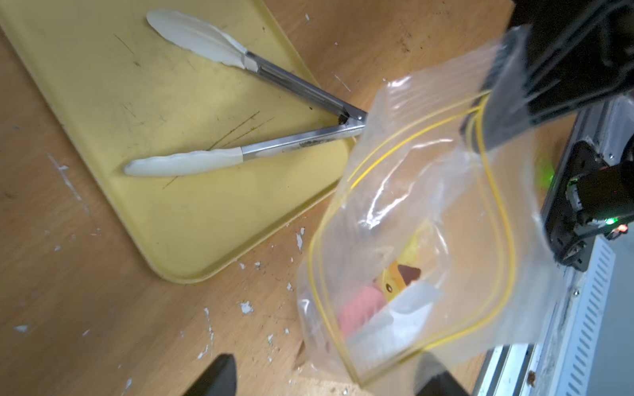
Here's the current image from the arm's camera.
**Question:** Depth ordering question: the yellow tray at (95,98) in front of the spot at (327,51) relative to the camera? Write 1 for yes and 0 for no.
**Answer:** 1

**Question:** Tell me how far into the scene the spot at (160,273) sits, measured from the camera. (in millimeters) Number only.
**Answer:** 210

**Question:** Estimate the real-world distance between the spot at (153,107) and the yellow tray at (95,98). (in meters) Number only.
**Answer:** 0.045

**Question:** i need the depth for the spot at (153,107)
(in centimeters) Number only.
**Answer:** 25.2

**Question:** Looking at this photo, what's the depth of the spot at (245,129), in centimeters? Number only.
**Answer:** 27.3

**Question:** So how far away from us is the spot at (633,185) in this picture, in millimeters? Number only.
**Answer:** 311

